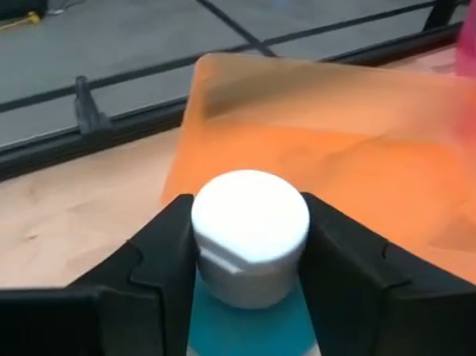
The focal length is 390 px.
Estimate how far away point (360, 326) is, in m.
0.066
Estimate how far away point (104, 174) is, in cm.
31.9
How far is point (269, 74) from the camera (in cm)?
34.1
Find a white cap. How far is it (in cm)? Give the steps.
Pixel: (251, 219)
Opposite edges: (249, 170), (249, 307)
Size in the image = 307 − 170 = 137 px
Actual size ≈ 3.3 cm
Depth = focal length × actual size ÷ size in the image = 390 × 3.3 ÷ 137 = 9.4 cm
